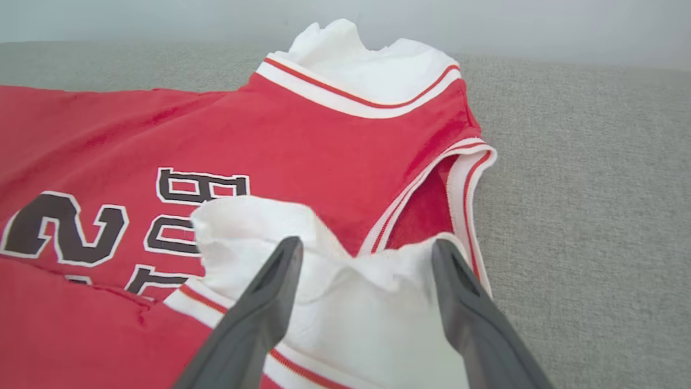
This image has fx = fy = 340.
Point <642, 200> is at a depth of 0.179 metres.
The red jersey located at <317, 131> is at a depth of 0.225 metres.
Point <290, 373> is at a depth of 0.137 metres.
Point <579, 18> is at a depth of 0.357 metres.
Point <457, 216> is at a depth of 0.166 metres.
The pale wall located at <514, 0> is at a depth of 0.365 metres.
